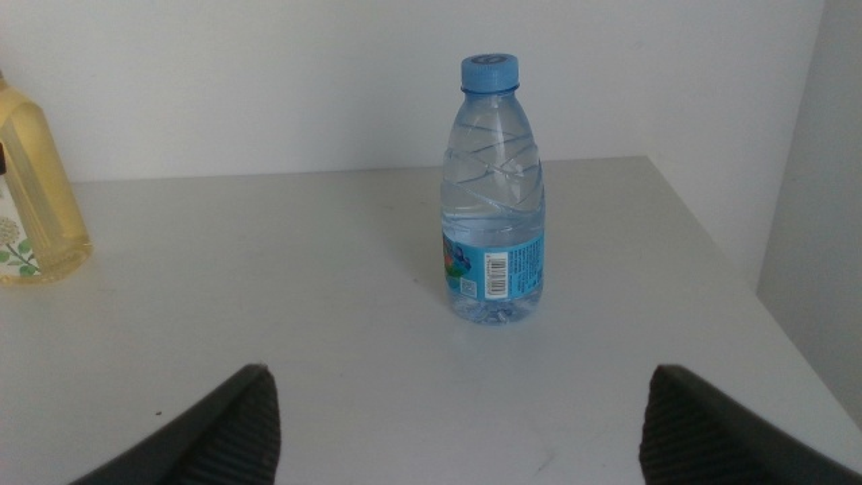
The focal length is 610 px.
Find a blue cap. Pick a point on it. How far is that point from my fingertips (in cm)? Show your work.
Where the fingertips would meet: at (464, 404), depth ≈ 11.9 cm
Blue cap: at (490, 76), depth ≈ 32.2 cm
Forward = object depth - fingertip depth = 32.2 - 11.9 = 20.3 cm
Right of the fingertips ≈ 2.5 cm
Down from the fingertips ≈ -11.9 cm
Straight-line distance = √(forward² + right² + down²) = √(20.3² + 2.5² + (-11.9)²) = 23.7 cm
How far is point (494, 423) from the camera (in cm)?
32.6
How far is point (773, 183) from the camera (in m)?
0.640
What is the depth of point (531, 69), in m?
0.587
